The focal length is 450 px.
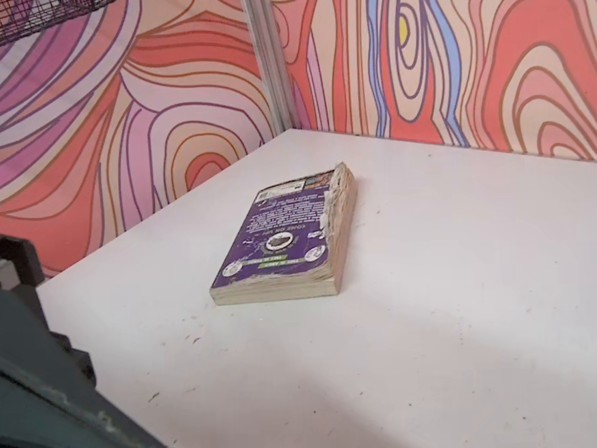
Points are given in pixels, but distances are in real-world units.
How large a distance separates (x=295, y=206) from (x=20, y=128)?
0.382m

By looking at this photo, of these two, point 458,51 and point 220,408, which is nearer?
point 220,408

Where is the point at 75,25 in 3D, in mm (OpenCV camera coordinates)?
(-298, -243, 633)

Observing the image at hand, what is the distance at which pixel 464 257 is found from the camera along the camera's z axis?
0.417 meters

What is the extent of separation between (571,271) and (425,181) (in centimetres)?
21.8

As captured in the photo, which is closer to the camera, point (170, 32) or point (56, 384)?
point (56, 384)

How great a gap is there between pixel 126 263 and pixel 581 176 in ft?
1.768

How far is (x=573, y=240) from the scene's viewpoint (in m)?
0.397

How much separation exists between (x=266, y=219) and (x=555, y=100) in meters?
0.355

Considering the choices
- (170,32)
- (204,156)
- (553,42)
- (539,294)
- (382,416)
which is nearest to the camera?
(382,416)

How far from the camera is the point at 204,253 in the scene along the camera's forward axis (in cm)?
55.1

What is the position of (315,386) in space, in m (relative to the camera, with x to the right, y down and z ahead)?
(0.012, 0.118, 0.334)

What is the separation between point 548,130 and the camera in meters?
0.550

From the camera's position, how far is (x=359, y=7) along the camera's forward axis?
0.674 meters

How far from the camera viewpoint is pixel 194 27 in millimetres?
743

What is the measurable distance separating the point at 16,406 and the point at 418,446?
237mm

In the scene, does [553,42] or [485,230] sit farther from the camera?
[553,42]

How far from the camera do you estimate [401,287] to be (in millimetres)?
404

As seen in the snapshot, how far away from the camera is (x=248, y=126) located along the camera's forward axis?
2.746 feet

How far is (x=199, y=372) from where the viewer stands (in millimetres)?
379

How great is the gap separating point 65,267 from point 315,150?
0.414 m

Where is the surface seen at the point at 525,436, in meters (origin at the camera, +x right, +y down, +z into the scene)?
(0.138, 0.122, 0.261)

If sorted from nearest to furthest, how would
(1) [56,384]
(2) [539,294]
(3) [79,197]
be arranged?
(1) [56,384] → (2) [539,294] → (3) [79,197]
